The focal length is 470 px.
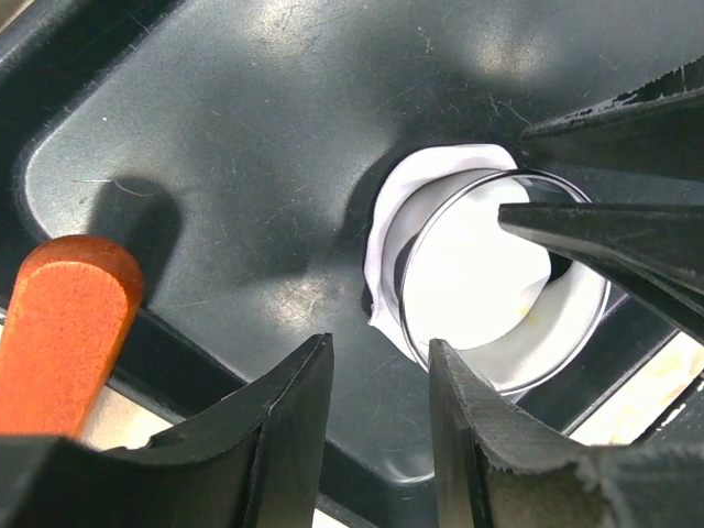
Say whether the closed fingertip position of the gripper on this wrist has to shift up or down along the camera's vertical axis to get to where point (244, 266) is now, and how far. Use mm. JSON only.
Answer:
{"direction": "up", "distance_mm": 25}

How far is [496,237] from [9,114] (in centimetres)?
14.5

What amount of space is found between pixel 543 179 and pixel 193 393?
0.461 feet

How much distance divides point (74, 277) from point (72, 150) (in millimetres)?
52

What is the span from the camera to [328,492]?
0.19m

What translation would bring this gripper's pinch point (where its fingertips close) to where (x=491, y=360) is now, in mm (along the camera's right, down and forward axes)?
(45, 12, 29)

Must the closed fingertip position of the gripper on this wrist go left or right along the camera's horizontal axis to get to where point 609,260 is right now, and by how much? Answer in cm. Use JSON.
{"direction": "right", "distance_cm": 5.6}

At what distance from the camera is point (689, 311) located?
0.11 meters

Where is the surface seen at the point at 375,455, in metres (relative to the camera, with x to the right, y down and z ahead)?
(0.011, 0.088, 0.216)

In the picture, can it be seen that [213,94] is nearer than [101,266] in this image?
No

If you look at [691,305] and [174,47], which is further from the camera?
[174,47]

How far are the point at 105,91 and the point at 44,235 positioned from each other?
4.8 cm

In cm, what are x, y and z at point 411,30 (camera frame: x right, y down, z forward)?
(2.0, -7.8, 15.7)

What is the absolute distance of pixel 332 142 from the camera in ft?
0.54

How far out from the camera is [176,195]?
159mm

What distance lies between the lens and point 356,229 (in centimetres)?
17.7

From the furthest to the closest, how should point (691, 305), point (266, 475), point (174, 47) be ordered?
point (174, 47)
point (691, 305)
point (266, 475)

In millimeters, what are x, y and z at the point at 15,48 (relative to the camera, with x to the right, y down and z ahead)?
(-77, -50, 118)

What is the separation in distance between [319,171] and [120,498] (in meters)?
0.13

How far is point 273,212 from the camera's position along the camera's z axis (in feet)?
0.55

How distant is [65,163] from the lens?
14.9 centimetres

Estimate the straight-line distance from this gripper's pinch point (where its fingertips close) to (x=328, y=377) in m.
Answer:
0.02

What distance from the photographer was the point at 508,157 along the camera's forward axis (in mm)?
165

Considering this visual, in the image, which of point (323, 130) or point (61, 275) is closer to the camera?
point (61, 275)

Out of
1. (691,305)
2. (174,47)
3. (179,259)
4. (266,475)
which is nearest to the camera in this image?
(266,475)

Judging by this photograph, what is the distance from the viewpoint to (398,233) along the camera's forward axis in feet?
0.53

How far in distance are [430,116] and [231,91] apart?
6.7 cm
